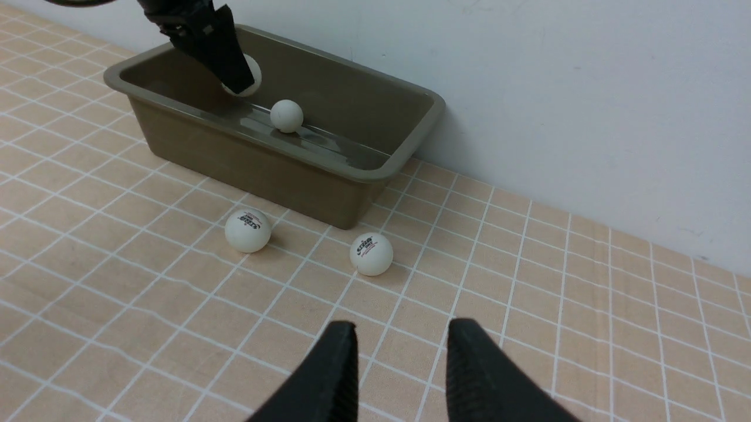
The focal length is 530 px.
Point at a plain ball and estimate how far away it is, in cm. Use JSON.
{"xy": [246, 227], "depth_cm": 46.5}
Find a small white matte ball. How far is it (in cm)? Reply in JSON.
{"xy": [371, 251], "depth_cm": 47.2}
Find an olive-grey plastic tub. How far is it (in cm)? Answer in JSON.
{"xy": [321, 169], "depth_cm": 46.9}
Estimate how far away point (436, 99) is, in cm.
61.3
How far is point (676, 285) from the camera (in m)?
0.580
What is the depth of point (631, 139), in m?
0.586
